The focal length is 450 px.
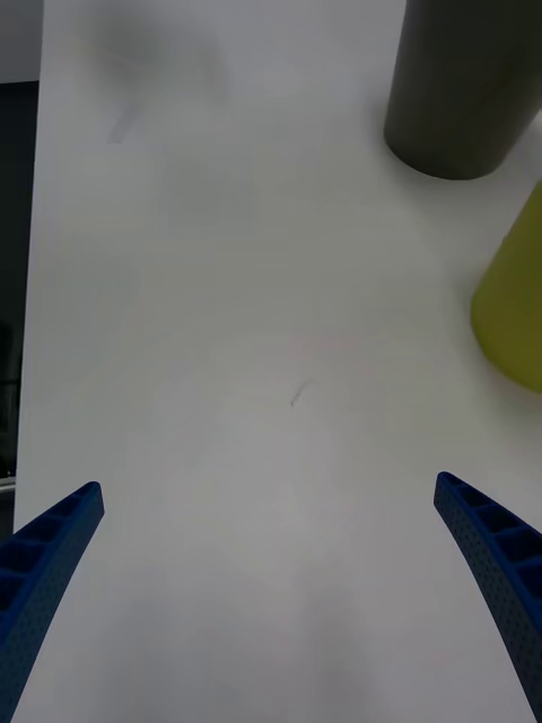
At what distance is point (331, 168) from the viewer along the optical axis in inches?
20.56

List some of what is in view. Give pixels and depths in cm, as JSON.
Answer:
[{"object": "gray bin", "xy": [462, 90], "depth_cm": 43.2}]

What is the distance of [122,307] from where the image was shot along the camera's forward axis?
40.5 centimetres

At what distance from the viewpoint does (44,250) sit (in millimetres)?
425

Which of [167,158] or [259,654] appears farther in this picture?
[167,158]

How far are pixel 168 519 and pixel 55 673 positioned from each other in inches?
4.47

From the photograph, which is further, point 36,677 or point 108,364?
point 108,364

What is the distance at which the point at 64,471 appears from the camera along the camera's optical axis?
334mm

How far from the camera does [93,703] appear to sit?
0.27 meters

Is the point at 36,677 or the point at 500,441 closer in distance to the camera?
the point at 36,677

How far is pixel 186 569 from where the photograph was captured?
12.37 inches

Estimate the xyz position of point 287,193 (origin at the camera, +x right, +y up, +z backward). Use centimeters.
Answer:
(2.4, 19.2, -49.7)

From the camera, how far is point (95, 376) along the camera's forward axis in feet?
1.22

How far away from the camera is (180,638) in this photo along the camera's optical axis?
0.29m

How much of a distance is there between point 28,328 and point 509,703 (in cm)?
46.5

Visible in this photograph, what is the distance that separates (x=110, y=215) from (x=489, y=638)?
0.49 m

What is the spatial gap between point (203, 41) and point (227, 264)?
0.40 m

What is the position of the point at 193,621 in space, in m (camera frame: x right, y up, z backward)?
(-0.050, -0.176, -0.301)
